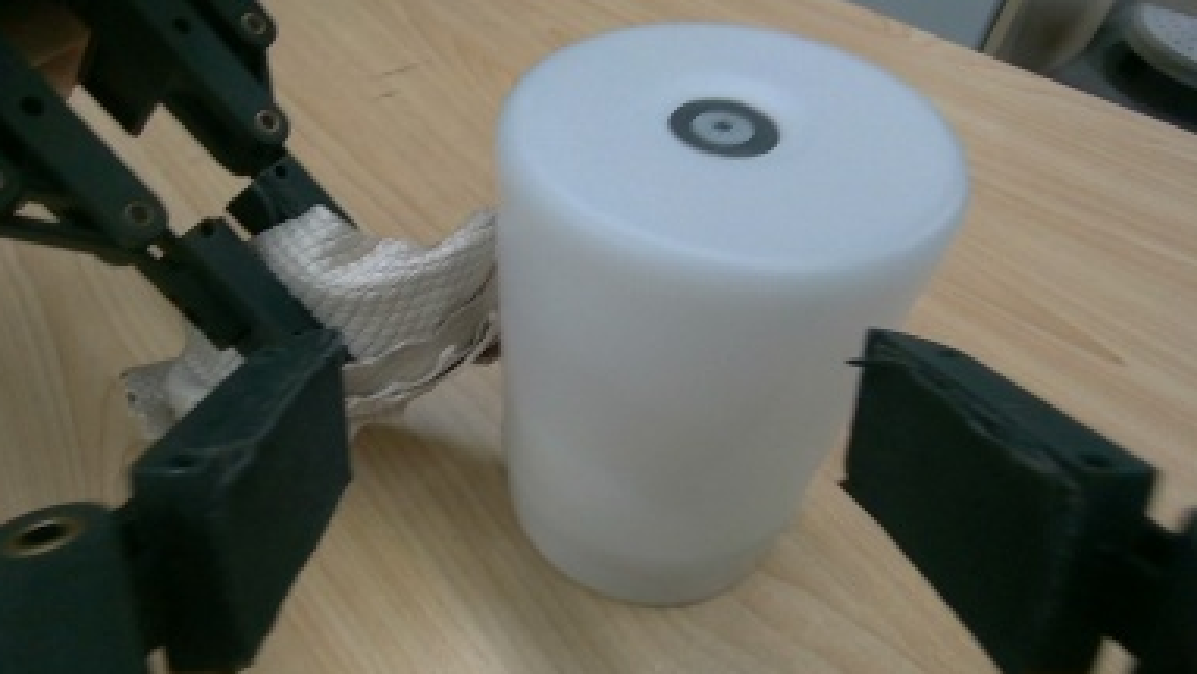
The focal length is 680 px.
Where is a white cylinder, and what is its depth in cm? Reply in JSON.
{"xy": [734, 173], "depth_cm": 11.4}
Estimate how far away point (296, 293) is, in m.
0.136
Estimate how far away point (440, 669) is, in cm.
17.0
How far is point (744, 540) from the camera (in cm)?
16.1
